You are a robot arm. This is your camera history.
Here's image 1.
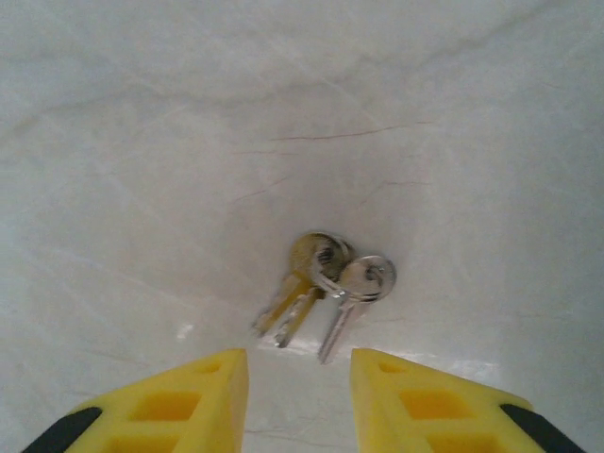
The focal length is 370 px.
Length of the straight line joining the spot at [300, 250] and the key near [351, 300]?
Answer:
0.022 meters
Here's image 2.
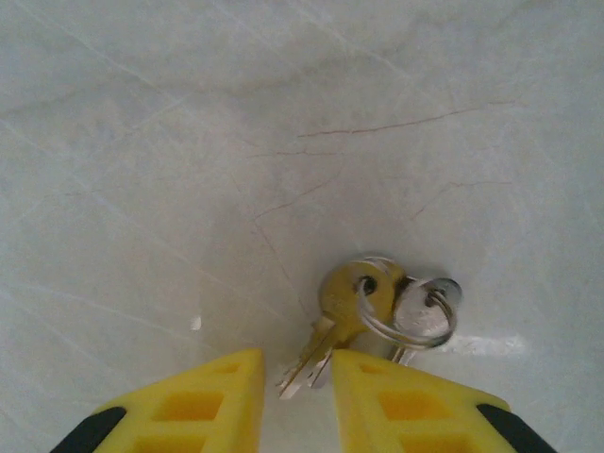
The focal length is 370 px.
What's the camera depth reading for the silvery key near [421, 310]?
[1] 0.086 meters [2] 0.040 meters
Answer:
1
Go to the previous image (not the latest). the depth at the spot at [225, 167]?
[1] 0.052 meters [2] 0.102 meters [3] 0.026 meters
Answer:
2
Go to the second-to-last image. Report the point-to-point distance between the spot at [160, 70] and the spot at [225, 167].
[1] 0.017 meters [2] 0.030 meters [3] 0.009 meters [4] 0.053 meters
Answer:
2
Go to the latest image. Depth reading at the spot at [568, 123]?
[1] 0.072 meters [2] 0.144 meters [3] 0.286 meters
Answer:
1
